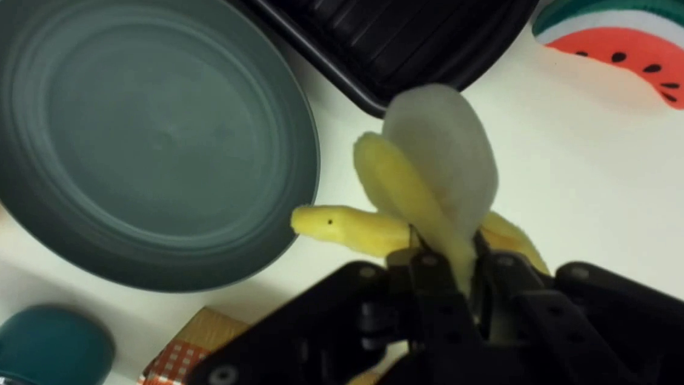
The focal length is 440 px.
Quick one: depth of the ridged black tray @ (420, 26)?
0.295 m
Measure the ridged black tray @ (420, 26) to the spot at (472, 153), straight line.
0.179 m
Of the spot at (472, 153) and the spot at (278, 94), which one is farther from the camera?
the spot at (278, 94)
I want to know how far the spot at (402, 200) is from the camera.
0.137 m
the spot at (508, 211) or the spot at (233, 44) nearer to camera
the spot at (233, 44)
